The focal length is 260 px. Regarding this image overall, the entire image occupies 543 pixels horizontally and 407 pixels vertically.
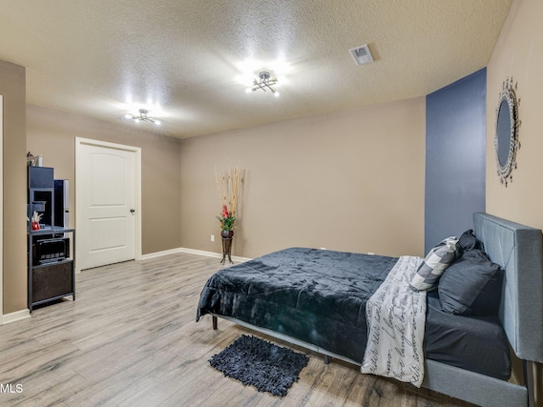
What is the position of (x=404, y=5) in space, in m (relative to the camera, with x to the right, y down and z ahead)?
(0.91, -1.36, 1.76)

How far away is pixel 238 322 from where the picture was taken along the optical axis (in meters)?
2.24

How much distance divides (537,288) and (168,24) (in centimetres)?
280

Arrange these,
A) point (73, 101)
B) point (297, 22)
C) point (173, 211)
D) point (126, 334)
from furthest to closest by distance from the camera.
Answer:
point (173, 211)
point (73, 101)
point (126, 334)
point (297, 22)

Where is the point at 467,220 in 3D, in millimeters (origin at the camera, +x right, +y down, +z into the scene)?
(2112, 187, 2755)

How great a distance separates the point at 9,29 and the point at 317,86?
9.12 ft

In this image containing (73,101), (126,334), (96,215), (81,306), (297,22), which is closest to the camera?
(297,22)

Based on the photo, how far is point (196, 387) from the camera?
170 centimetres

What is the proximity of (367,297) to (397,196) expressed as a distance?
2.19 meters

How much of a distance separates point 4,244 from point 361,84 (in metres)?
4.07

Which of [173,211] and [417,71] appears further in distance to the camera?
[173,211]

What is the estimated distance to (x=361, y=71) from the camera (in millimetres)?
2678

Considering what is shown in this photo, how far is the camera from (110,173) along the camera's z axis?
189 inches

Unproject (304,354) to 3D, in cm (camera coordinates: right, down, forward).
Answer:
(27, 120, 206)

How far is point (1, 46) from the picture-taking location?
2336mm

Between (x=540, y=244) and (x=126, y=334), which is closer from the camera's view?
(x=540, y=244)

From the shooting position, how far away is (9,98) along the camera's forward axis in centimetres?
261

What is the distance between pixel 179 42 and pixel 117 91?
1.54m

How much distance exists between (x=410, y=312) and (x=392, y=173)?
2426 millimetres

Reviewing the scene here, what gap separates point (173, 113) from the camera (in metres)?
4.17

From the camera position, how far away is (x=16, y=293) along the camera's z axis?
268 cm

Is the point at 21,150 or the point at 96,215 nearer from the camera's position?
the point at 21,150

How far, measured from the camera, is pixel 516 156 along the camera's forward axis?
1695 millimetres
